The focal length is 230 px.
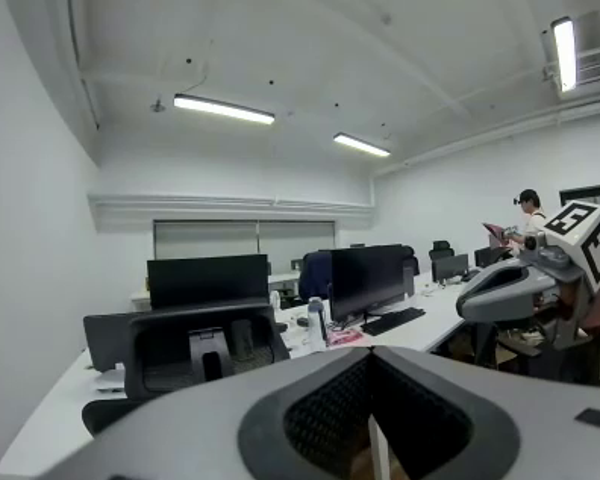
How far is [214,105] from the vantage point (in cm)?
265.8

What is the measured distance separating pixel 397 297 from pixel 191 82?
12.449ft

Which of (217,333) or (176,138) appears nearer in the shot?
(217,333)

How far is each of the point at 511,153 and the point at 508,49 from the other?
1791 millimetres

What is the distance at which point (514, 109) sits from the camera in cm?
246.3

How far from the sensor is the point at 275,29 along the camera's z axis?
2169 millimetres

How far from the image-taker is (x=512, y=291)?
0.148m

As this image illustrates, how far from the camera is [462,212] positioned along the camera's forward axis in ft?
11.611

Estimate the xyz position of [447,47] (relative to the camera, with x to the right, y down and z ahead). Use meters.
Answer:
(1.723, -2.555, 1.976)

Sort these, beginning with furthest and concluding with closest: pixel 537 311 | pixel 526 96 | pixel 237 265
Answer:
pixel 526 96 > pixel 237 265 > pixel 537 311

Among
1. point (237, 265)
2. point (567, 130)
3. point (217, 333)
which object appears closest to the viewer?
point (217, 333)

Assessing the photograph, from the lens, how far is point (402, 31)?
1.922 meters

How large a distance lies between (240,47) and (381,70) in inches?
76.42

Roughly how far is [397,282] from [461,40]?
312.7 cm

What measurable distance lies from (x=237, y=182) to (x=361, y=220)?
3.177 m

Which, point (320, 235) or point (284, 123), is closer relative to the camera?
point (284, 123)

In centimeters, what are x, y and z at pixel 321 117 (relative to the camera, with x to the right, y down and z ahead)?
(31.2, -226.9, 394.2)

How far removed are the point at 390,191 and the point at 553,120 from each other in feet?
12.280

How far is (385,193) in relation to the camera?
5273 mm

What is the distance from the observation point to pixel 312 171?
4959 mm

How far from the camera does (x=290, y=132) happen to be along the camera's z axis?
4368 mm

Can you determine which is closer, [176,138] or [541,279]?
[541,279]

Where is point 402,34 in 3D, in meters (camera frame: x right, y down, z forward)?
(1.039, -2.499, 1.959)
